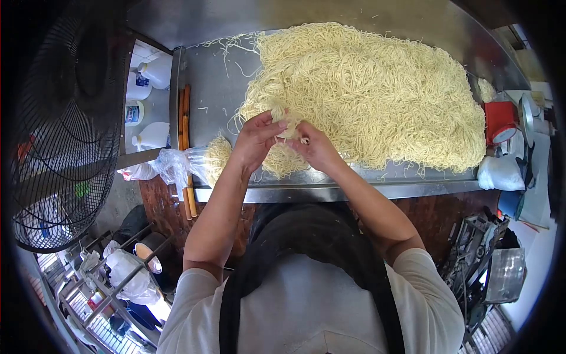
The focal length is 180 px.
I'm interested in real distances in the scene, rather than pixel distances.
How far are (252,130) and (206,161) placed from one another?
0.300 metres

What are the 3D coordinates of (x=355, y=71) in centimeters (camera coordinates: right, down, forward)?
(17.4, -27.3, 38.5)

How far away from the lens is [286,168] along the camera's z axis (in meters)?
0.554

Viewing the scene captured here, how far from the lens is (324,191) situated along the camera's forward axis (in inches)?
22.91

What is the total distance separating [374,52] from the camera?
422 millimetres

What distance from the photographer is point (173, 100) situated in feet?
1.697

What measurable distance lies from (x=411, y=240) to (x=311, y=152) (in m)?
0.298

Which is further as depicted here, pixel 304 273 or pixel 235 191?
pixel 235 191

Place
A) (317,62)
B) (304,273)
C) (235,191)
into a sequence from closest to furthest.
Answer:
(304,273) → (235,191) → (317,62)

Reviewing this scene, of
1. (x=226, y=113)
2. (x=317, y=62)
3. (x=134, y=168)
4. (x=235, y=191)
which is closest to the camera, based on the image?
(x=235, y=191)

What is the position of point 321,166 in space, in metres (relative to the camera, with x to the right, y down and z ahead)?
(0.071, -0.023, 0.377)

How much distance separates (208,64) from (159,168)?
1.308 ft

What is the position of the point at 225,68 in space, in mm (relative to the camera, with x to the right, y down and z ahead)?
(-211, -372, 518)

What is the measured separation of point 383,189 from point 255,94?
21.44 inches

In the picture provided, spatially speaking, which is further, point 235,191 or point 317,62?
point 317,62

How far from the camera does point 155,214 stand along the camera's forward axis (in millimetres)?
1615

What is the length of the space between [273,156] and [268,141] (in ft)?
0.548

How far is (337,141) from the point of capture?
1.788ft

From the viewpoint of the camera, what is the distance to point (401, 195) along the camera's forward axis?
1.912ft

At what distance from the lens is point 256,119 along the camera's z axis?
35.1 cm

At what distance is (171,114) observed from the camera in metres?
0.531

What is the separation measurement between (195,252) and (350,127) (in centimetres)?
49.2
